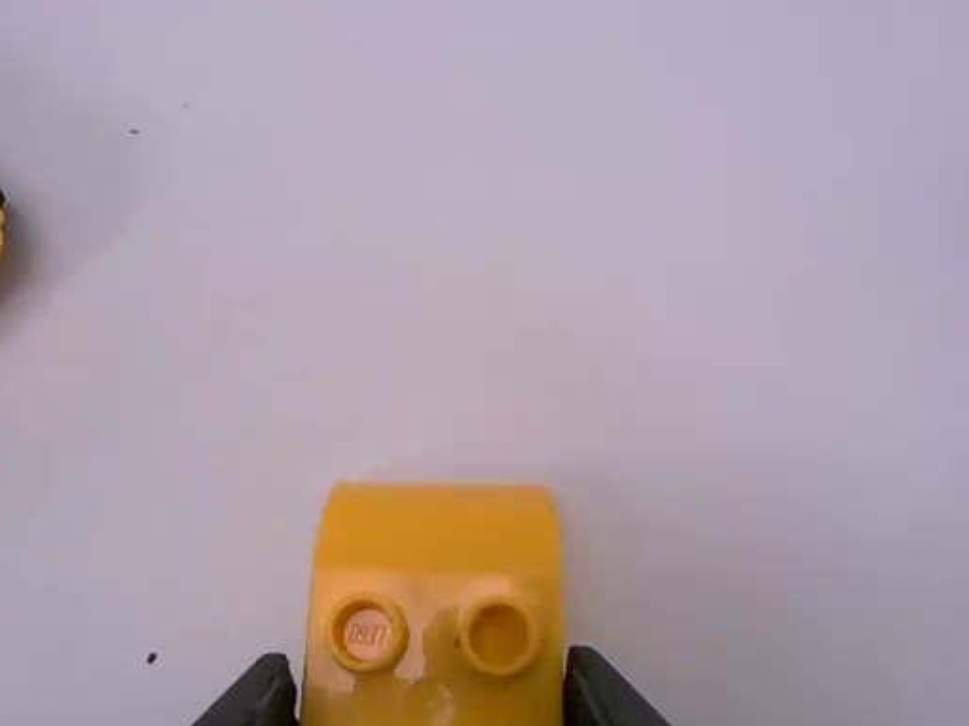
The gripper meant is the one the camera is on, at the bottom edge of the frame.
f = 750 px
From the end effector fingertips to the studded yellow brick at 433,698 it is 0.9 centimetres.
